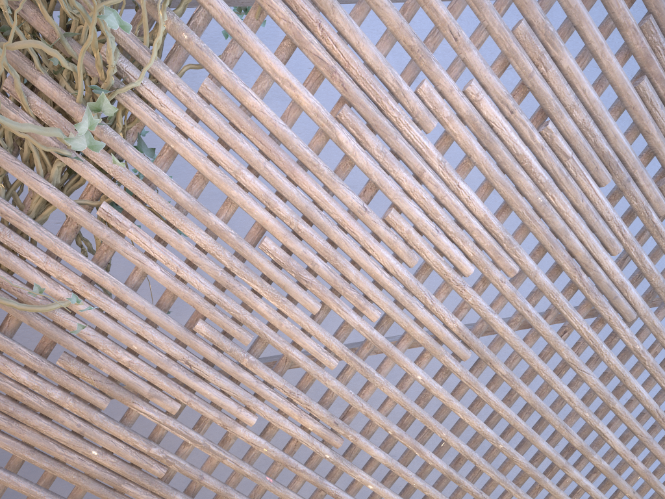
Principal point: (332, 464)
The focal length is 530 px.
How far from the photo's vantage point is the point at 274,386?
133 centimetres

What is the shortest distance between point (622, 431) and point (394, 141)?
8.49ft

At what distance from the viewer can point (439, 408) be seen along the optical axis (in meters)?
1.57

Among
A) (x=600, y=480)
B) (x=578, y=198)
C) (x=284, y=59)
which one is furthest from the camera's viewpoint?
(x=600, y=480)

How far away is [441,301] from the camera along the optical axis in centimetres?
143

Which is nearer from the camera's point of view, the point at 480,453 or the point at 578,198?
the point at 578,198

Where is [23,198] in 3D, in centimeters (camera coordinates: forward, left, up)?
(222, 128, 110)

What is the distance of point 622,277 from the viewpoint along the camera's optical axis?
1476 millimetres

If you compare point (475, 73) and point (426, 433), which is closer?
point (475, 73)

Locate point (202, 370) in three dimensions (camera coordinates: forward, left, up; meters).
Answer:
(1.26, 0.31, 0.22)

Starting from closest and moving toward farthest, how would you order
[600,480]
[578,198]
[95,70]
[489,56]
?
1. [95,70]
2. [578,198]
3. [489,56]
4. [600,480]

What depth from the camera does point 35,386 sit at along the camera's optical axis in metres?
1.18

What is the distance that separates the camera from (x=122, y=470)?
1.30 metres

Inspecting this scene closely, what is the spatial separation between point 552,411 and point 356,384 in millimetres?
1325

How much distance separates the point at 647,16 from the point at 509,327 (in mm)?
748

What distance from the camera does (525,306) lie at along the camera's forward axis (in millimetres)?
1427

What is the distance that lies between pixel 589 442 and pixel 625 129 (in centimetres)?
159

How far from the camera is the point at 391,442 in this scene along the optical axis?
155 centimetres

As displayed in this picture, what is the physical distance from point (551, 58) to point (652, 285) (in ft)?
2.18

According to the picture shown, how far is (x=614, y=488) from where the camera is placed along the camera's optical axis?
3331mm

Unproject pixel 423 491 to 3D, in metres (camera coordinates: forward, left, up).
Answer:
(1.58, -0.27, -0.08)

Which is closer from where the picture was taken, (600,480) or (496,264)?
(496,264)

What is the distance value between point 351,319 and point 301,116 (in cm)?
148
